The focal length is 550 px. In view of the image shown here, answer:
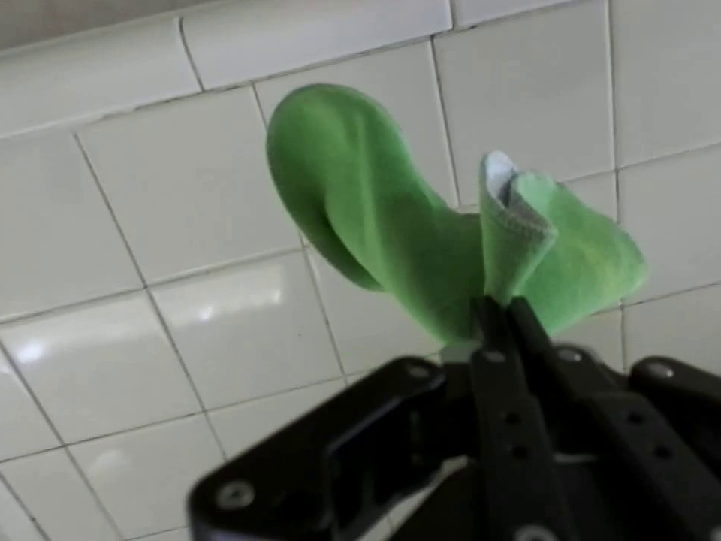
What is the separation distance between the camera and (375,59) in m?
0.33

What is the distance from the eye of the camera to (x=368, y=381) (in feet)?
0.38

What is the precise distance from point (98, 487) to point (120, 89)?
320 mm

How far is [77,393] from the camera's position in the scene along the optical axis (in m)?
0.42

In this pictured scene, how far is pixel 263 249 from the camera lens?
15.03 inches

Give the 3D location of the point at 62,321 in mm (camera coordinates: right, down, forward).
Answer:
(-205, 36, 398)

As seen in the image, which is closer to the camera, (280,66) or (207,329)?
(280,66)

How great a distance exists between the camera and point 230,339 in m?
0.41

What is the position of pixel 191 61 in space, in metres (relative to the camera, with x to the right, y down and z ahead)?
(-0.098, -0.122, 0.331)

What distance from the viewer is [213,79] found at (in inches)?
13.20

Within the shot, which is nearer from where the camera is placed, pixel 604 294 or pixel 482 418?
pixel 482 418

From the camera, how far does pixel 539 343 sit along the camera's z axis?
5.25 inches

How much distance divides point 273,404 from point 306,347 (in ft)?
0.20

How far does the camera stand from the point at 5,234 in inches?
14.57

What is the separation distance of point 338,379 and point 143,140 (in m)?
0.22

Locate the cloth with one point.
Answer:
[386,203]

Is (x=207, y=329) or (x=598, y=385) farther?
(x=207, y=329)

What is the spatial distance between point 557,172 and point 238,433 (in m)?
0.32
